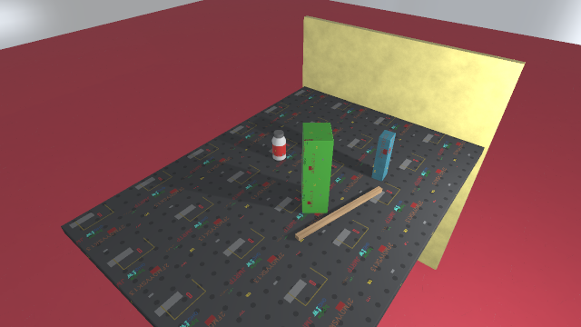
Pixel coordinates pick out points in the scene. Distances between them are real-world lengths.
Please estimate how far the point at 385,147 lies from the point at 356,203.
0.175 m
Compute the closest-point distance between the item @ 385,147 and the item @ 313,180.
0.158 m
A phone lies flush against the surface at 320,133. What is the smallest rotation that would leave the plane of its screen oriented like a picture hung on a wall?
90 deg
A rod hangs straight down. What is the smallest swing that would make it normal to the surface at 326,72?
90 deg
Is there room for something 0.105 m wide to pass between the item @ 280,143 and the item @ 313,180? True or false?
true
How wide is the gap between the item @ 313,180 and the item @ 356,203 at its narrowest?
0.016 m
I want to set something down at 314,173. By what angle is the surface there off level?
90 deg
